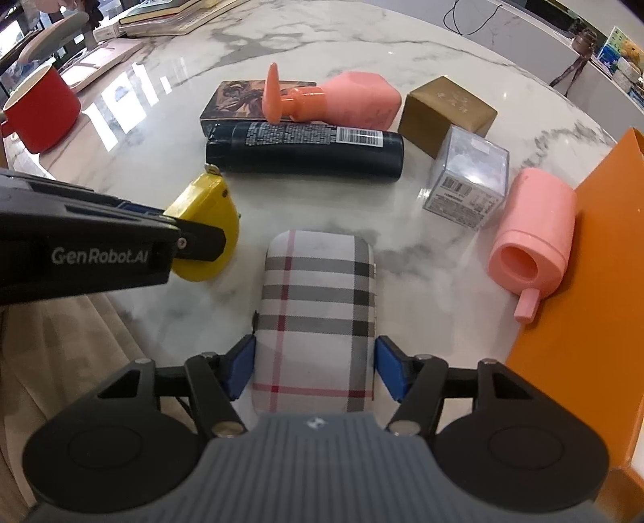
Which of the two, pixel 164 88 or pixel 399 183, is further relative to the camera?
pixel 164 88

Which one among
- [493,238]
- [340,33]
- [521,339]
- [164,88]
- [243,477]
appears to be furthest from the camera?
[340,33]

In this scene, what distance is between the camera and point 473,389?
7.8 centimetres

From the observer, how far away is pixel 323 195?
20.1cm

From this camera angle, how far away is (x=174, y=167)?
21.3cm

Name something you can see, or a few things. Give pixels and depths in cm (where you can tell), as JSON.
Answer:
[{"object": "plaid case", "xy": [318, 310], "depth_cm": 13.4}, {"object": "red mug", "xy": [40, 109]}]

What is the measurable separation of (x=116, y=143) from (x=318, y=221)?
22.3 cm

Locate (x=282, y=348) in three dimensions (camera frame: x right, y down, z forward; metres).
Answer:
(-0.015, 0.033, 0.128)

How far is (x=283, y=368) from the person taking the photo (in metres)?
0.124

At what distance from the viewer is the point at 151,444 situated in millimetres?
46

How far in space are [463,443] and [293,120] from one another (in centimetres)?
19.7

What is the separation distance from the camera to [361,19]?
1.078 ft

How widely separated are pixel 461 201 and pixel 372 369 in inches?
4.68

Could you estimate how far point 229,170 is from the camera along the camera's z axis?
0.195 metres

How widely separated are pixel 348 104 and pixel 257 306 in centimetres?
14.5

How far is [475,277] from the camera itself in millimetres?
179

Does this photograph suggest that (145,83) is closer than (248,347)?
No

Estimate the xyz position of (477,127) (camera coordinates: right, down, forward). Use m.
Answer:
(0.114, -0.102, 0.175)
